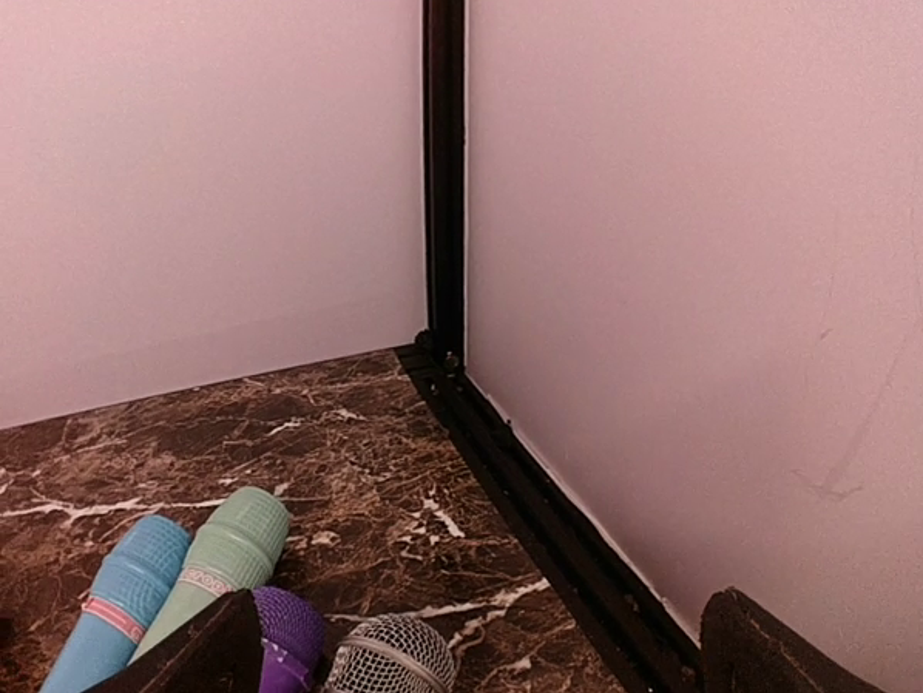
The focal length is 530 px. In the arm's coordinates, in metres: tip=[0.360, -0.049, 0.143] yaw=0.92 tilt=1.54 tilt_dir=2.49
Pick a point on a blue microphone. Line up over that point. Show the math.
Blue microphone: at (135, 579)
Spot straight below the gripper: below the picture
Gap right in the picture ≈ -0.167 m
Gap up in the picture ≈ 0.073 m
Picture right, in the arm's axes = (cos(yaw), sin(yaw)) = (cos(0.92), sin(0.92)) = (0.606, 0.796)
Picture up, in the arm's axes = (-sin(yaw), cos(yaw)) = (-0.796, 0.606)
Move = gap right × picture right + gap up × picture up = -0.167 × (0.606, 0.796) + 0.073 × (-0.796, 0.606) = (-0.159, -0.089) m
Goal = tip + move = (0.360, -0.049) + (-0.159, -0.089) = (0.201, -0.138) m
Length of the move = √((-0.159)² + (-0.089)²) = 0.182 m
Already lined up (within 0.02 m)? 0.182 ≥ 0.02, so no
